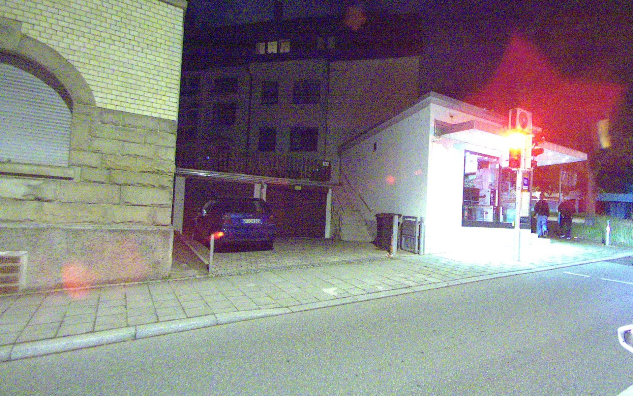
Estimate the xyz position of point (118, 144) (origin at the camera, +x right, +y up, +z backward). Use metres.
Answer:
(-3.25, 0.87, -5.26)

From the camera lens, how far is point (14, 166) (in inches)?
180

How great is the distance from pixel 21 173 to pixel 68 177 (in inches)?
21.2

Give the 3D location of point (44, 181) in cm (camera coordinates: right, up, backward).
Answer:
(-403, 27, -476)

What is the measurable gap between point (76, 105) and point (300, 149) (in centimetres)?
1387

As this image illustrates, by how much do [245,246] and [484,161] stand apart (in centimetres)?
831

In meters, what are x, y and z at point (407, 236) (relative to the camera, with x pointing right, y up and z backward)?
(2.63, -1.02, -9.62)

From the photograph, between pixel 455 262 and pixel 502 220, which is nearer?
pixel 455 262

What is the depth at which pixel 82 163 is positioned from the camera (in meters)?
5.00

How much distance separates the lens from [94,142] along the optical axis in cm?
508

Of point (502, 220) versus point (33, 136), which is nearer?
point (33, 136)

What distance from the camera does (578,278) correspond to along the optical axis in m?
6.70

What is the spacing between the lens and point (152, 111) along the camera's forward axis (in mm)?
5482

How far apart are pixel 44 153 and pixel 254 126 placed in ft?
48.4

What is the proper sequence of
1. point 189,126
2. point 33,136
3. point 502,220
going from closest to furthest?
point 33,136 → point 502,220 → point 189,126

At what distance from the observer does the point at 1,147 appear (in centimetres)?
469

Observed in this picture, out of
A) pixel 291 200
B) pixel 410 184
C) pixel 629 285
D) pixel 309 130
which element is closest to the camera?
pixel 629 285

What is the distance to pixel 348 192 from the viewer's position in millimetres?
15045

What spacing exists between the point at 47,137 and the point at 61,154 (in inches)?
11.0

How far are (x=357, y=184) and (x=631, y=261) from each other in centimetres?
883

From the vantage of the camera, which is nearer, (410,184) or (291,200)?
(410,184)

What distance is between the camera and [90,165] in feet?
16.6

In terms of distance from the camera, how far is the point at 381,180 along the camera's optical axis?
1165 cm
